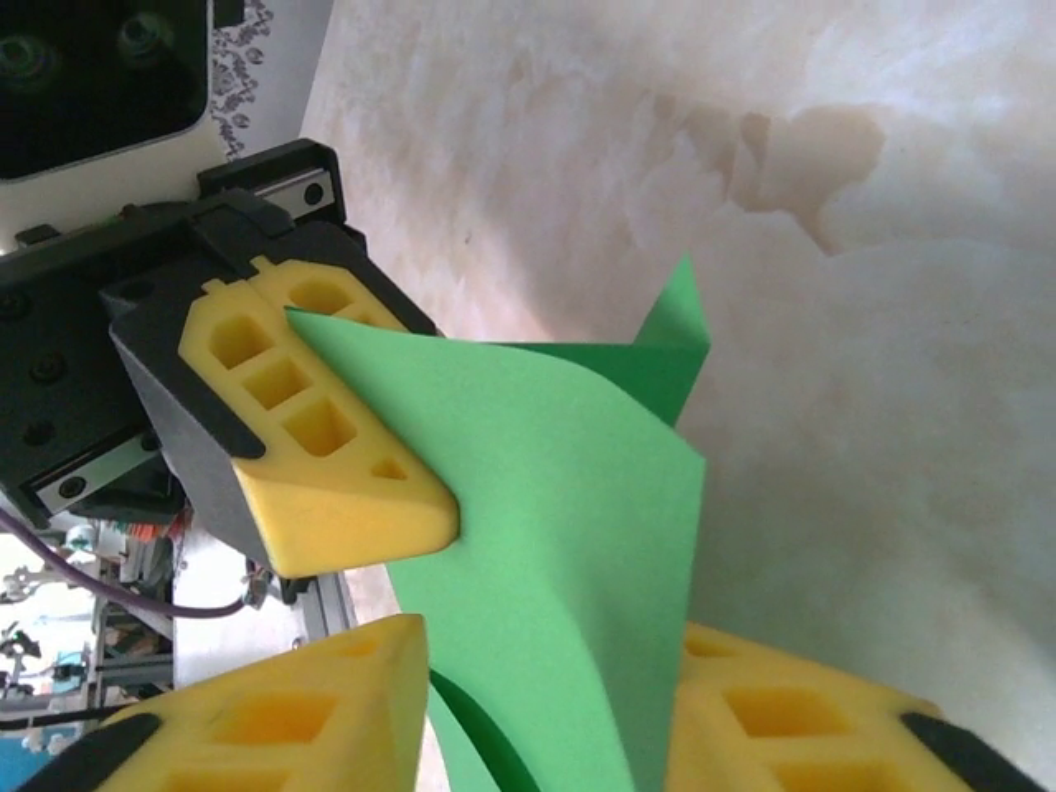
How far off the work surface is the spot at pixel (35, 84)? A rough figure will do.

136mm

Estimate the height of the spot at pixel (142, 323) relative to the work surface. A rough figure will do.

117mm

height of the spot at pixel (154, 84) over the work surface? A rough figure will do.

120mm

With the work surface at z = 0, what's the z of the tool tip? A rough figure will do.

66mm

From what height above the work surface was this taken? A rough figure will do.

122mm

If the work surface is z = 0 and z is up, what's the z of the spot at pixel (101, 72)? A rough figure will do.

128mm

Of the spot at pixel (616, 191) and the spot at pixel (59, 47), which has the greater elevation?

The spot at pixel (59, 47)

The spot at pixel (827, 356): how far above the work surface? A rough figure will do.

0mm

